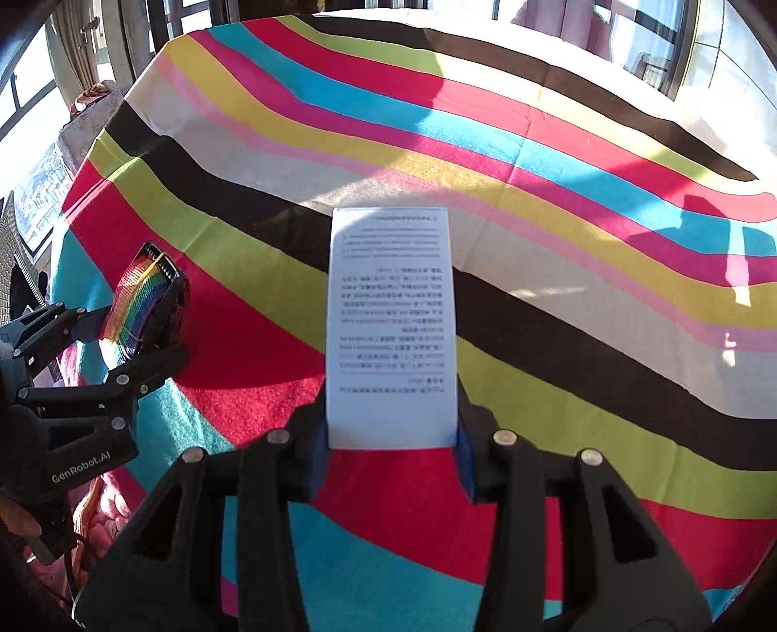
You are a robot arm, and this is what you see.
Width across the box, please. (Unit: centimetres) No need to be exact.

4 cm.

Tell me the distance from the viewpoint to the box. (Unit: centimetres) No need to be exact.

10 cm.

